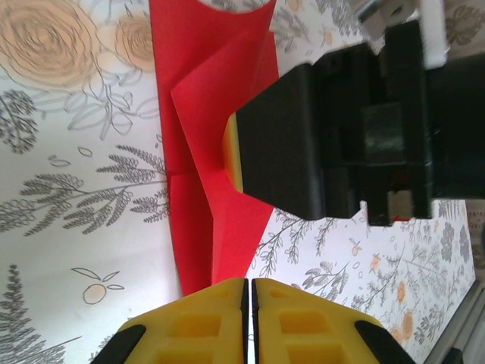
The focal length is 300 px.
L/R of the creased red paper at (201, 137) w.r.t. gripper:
Left
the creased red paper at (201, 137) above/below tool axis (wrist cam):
Up 25 millimetres
